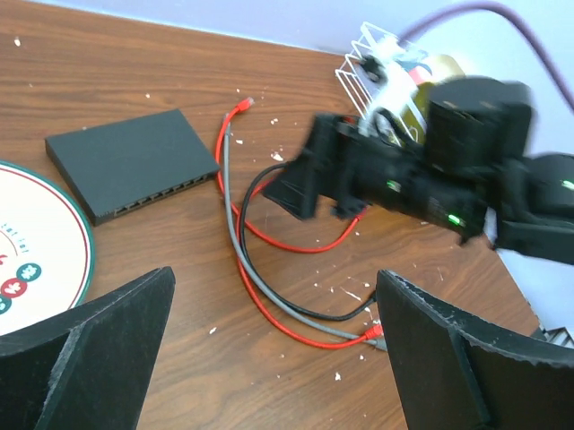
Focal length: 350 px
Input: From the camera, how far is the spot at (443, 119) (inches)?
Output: Roughly 9.4 in.
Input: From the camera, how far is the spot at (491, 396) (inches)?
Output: Roughly 2.5 in.
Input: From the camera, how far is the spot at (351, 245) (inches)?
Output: Roughly 21.0 in.
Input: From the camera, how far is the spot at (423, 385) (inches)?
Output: Roughly 3.8 in.
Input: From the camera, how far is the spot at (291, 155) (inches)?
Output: Roughly 22.1 in.
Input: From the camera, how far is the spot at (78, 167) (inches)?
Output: Roughly 13.9 in.
